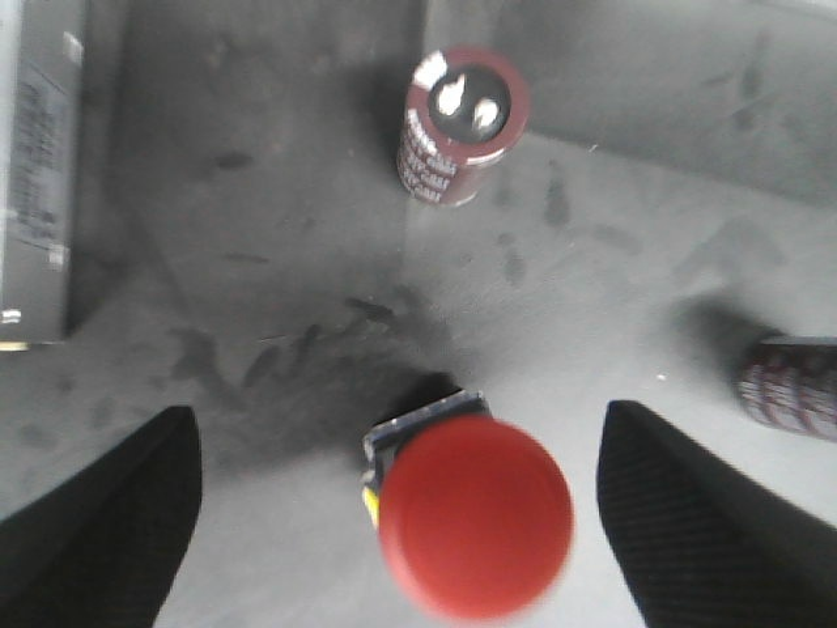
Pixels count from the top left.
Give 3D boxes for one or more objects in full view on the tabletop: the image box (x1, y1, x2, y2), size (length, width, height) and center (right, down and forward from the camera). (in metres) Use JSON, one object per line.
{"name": "dark red can", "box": [398, 47, 530, 205], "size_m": [0.031, 0.030, 0.051], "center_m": [0.010, -0.050, 0.185]}

